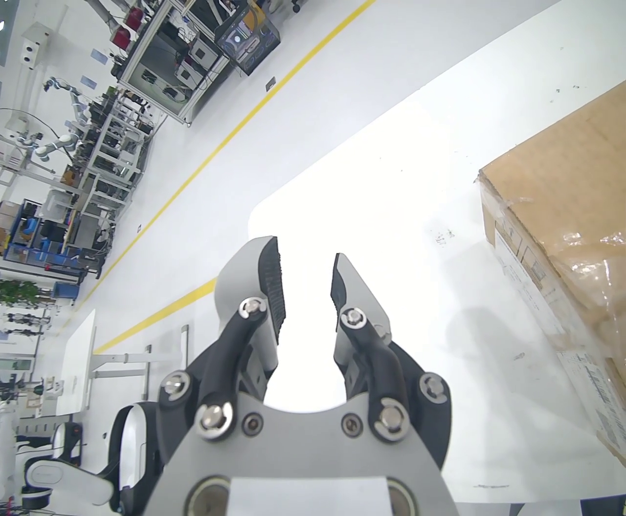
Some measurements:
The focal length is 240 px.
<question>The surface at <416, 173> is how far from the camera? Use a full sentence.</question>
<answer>The camera sees the surface at <416, 173> at a depth of 0.37 m.</answer>
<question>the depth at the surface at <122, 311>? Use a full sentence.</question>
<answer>The estimated depth of the surface at <122, 311> from the camera is 2.84 m.</answer>
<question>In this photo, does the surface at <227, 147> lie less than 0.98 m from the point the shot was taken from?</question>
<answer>Nope.</answer>
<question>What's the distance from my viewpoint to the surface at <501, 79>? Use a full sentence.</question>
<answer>The estimated depth of the surface at <501, 79> from the camera is 0.32 m.</answer>
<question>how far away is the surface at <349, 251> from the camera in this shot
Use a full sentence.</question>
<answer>Along the camera's viewing axis, the surface at <349, 251> is 0.41 m out.</answer>
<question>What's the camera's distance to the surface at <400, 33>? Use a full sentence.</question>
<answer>Judging by eye, the surface at <400, 33> is 1.23 m from the camera.</answer>
